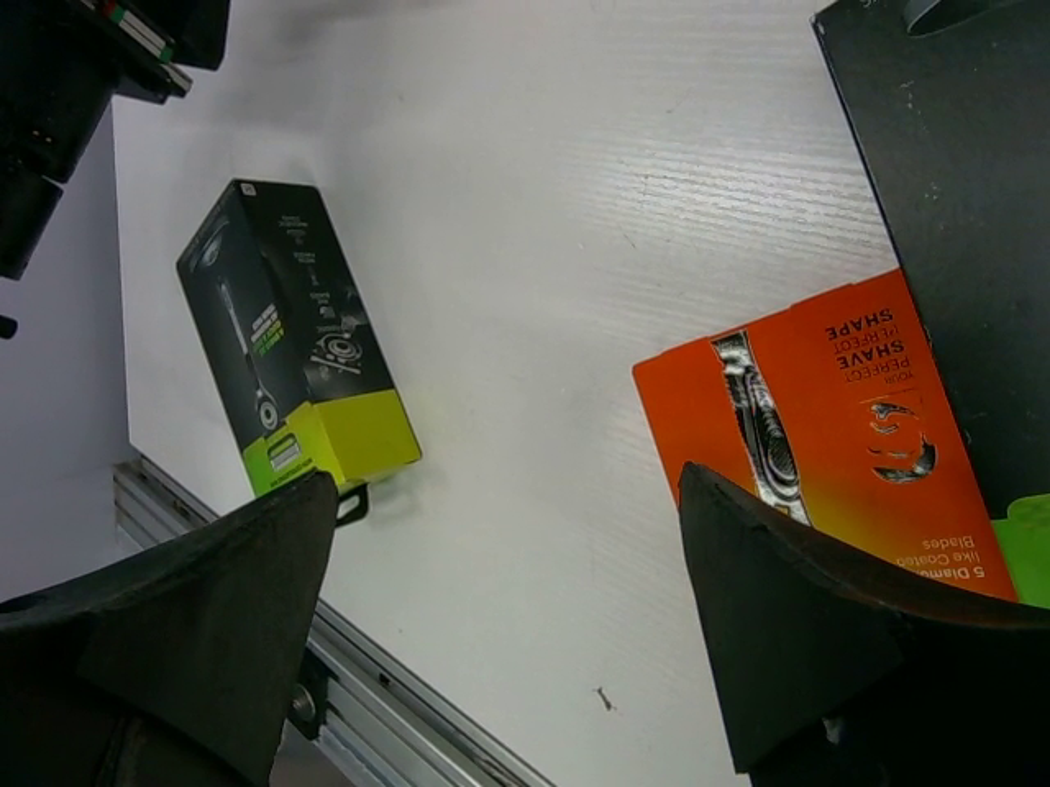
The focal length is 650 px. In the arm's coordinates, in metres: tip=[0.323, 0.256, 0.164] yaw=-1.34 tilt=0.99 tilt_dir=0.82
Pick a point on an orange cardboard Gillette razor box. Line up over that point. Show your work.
Orange cardboard Gillette razor box: pixel (814, 405)
Going straight down, the gripper lands at: (711, 424)
Error right in the picture ≈ 0.035 m
Error up in the picture ≈ 0.009 m
Picture right, in the arm's axes = (cos(yaw), sin(yaw)) = (cos(-1.34), sin(-1.34)) = (0.229, -0.973)
Picture up, in the arm's axes = (-sin(yaw), cos(yaw)) = (0.973, 0.229)
Move = error right · picture right + error up · picture up = 0.035 · (0.229, -0.973) + 0.009 · (0.973, 0.229) = (0.017, -0.032) m
New position = tip + move = (0.323, 0.256) + (0.017, -0.032) = (0.340, 0.224) m
Length of the move = √(0.017² + (-0.032)²) = 0.036 m
Lined up before moving (within 0.02 m)? 0.036 ≥ 0.02, so no
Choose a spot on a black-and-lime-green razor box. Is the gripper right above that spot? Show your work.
Black-and-lime-green razor box: pixel (312, 402)
Going straight down, the gripper lands at: (711, 424)
Error right in the picture ≈ -0.201 m
Error up in the picture ≈ -0.002 m
Picture right, in the arm's axes = (cos(yaw), sin(yaw)) = (cos(-1.34), sin(-1.34)) = (0.229, -0.973)
Picture up, in the arm's axes = (-sin(yaw), cos(yaw)) = (0.973, 0.229)
Move = error right · picture right + error up · picture up = -0.201 · (0.229, -0.973) + (-0.002) · (0.973, 0.229) = (-0.048, 0.195) m
New position = tip + move = (0.323, 0.256) + (-0.048, 0.195) = (0.275, 0.451) m
Length of the move = √((-0.048)² + 0.195²) = 0.201 m
Lined up (within 0.02 m)? 0.201 ≥ 0.02, so no
